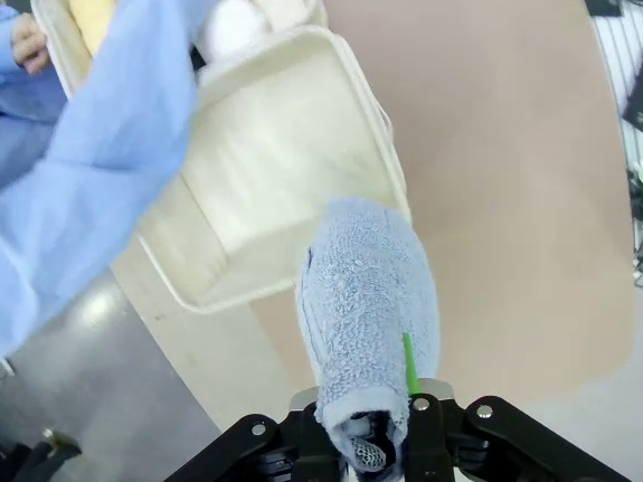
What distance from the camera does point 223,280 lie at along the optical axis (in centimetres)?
49.2

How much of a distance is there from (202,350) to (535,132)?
1.715 metres

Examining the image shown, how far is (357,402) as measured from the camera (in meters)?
0.097

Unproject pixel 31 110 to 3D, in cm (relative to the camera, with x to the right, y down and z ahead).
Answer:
(-37.1, -16.9, 40.6)

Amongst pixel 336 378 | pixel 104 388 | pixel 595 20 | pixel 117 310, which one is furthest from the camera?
pixel 104 388

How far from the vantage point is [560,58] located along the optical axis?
41.4 centimetres

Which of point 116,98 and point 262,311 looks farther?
point 262,311

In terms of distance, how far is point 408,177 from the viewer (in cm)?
50.4

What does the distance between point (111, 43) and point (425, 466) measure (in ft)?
1.180

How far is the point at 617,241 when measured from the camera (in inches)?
19.47

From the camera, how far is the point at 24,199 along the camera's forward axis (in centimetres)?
29.3

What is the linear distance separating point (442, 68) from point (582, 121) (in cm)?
20.3

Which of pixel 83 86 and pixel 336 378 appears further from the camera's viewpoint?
pixel 83 86

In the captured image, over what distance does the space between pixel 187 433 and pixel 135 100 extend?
7.595 feet

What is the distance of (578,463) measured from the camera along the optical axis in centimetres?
7.2

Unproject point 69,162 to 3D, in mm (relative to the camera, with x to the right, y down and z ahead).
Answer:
(-218, -69, 300)

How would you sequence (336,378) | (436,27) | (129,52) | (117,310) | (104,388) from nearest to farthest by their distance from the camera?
(336,378) → (129,52) → (436,27) → (117,310) → (104,388)

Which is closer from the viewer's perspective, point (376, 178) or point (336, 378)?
point (336, 378)

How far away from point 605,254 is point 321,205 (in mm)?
433

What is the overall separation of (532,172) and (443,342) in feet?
0.949

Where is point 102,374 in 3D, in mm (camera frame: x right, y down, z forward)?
(-1296, 777, 2061)

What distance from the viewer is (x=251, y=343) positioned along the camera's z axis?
1740mm

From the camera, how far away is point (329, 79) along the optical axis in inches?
18.16
